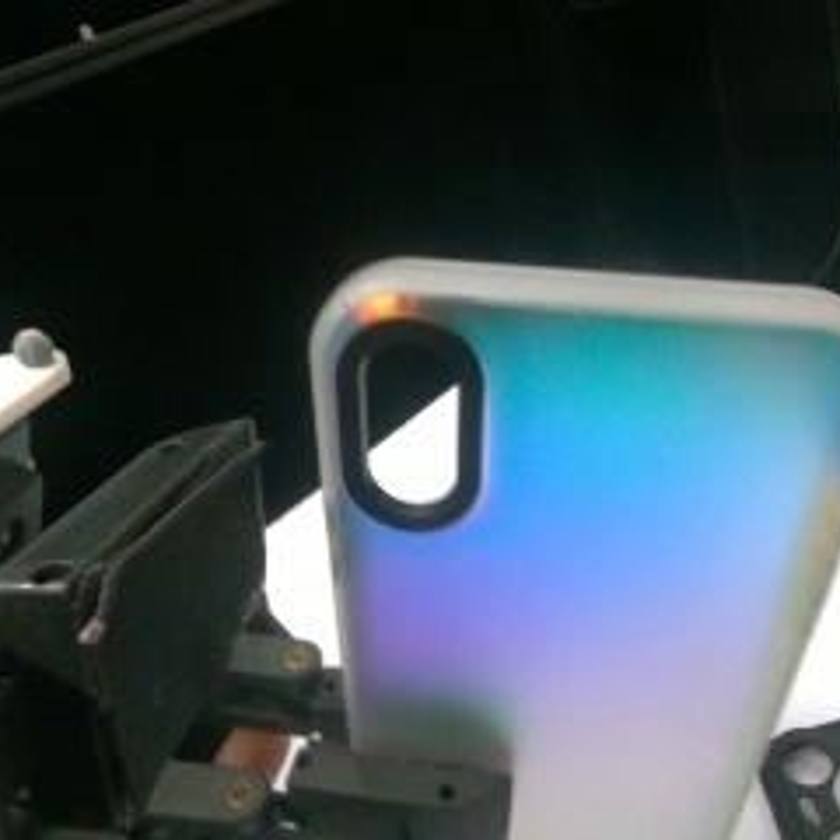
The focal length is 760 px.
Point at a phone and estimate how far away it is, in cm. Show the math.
Location: (579, 600)
Edges: (330, 538), (829, 574)
Size in pixels = √((829 - 330)² + (574 - 538)²) = 500 px
Physical size ≈ 7.1 cm
Depth = focal length · physical size / size in pixels = 760 · 7.1 / 500 = 10.8 cm
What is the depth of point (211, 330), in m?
1.12
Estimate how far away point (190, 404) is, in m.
1.11
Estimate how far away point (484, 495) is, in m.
0.10
